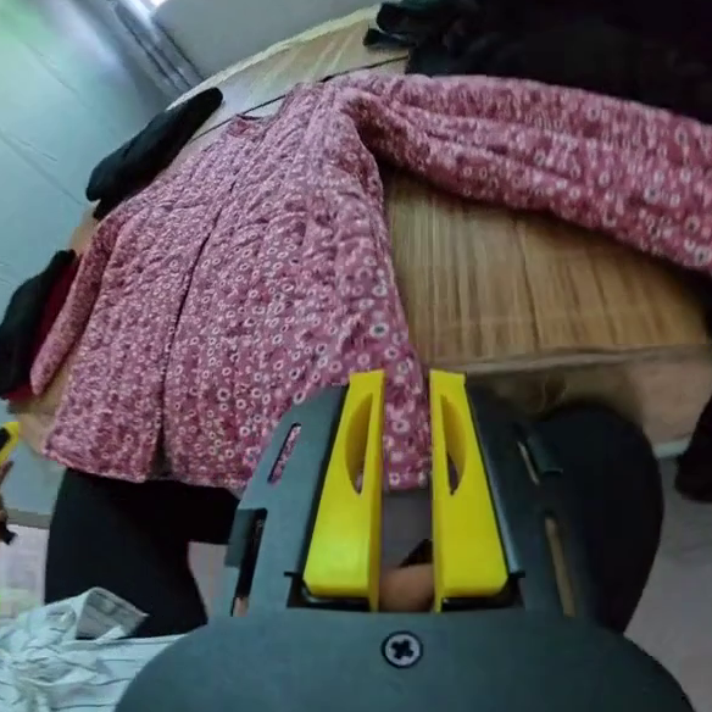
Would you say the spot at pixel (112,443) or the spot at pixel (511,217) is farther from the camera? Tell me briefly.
The spot at pixel (112,443), by depth.
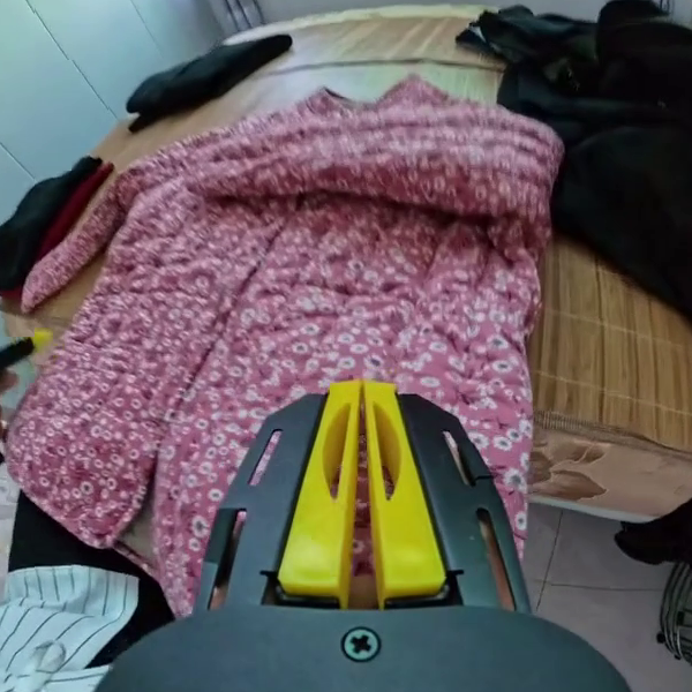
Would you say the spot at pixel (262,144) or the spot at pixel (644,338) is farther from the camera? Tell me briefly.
The spot at pixel (262,144), by depth.
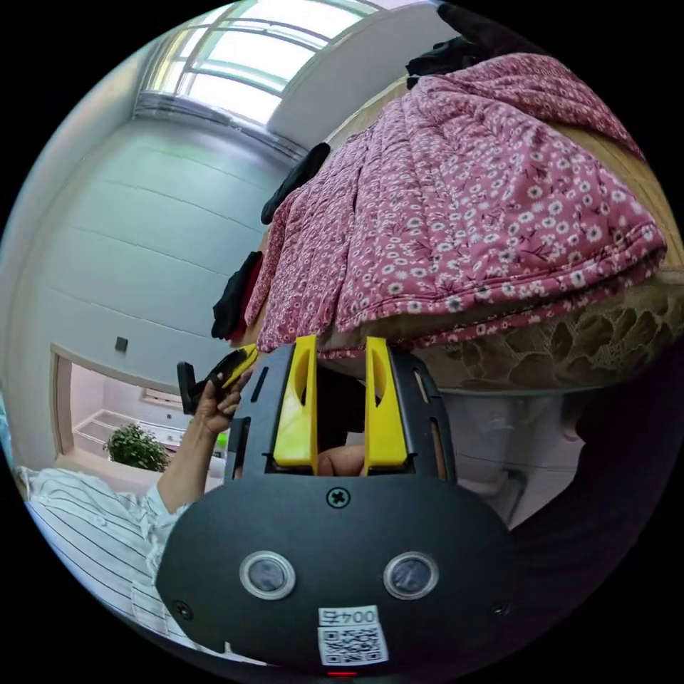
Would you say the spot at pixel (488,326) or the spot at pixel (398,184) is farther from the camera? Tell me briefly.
The spot at pixel (398,184), by depth.
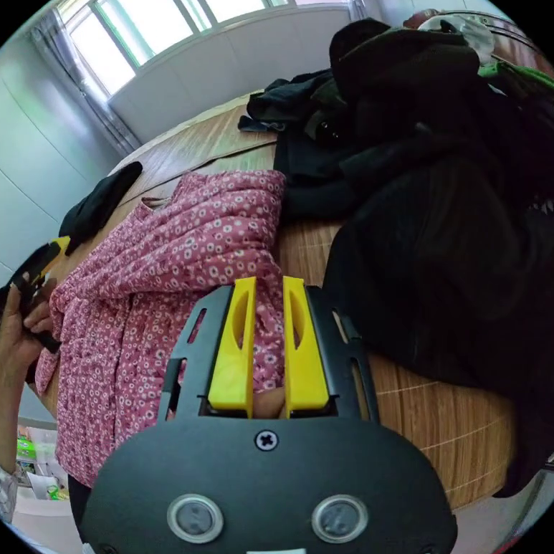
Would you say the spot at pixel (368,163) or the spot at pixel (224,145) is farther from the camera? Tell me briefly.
The spot at pixel (224,145), by depth.
